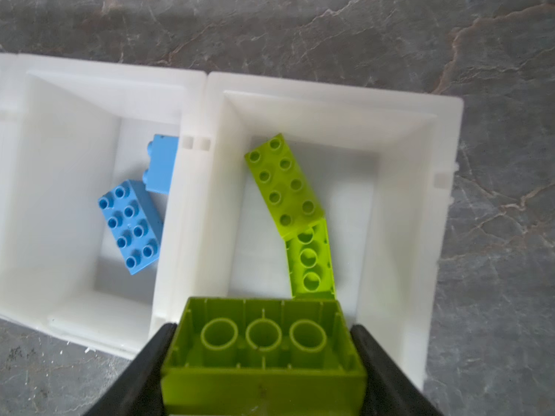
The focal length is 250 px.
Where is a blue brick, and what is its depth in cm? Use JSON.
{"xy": [133, 220], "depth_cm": 19.2}
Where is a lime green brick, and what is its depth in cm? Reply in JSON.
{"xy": [306, 248], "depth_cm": 17.8}
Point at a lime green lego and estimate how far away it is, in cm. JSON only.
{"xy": [262, 356], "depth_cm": 7.4}
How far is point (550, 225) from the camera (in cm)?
16.9
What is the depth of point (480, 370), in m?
0.173
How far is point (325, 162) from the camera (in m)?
0.190
